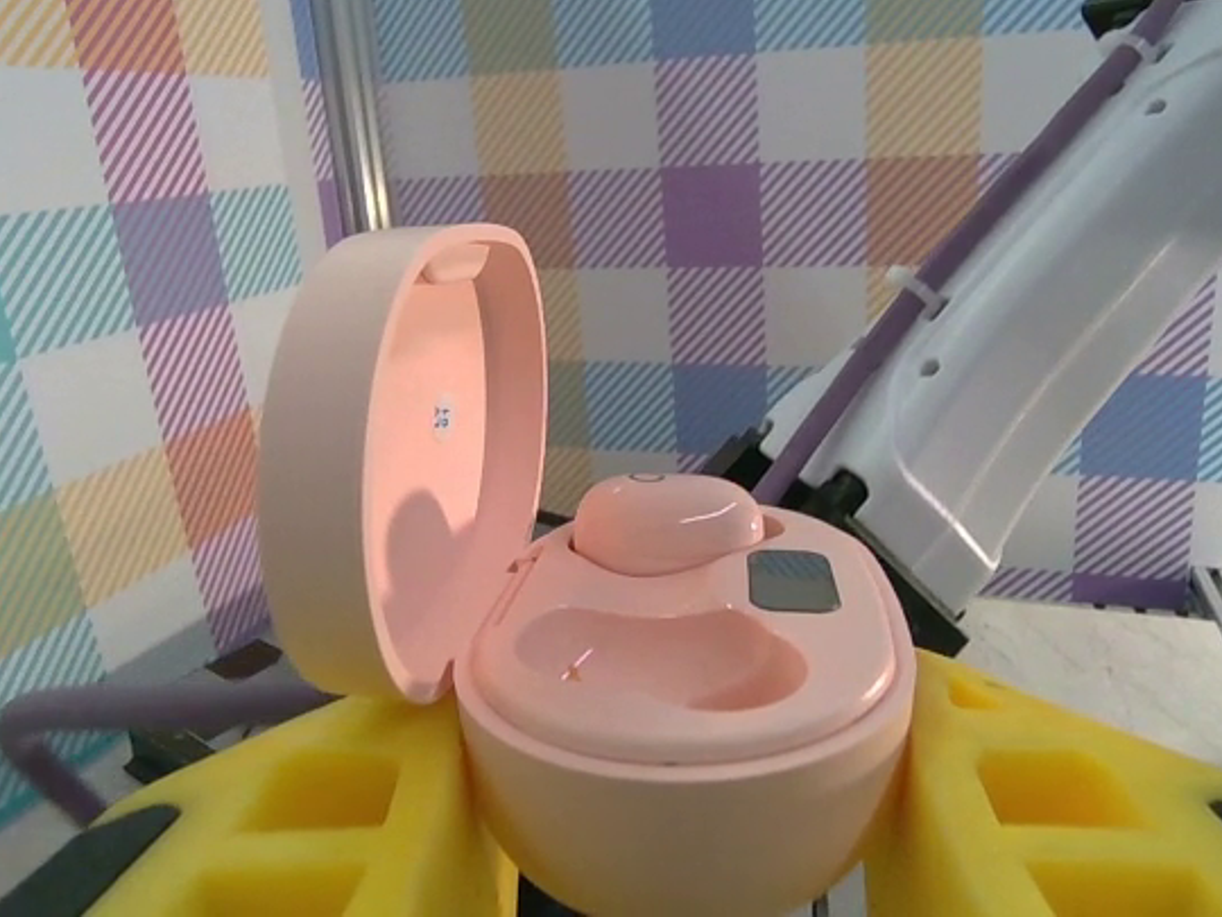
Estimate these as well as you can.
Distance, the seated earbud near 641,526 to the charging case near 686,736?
31 millimeters or so.
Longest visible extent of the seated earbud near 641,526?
19 millimeters.
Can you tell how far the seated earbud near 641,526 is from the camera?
Roughly 89 millimeters from the viewpoint.
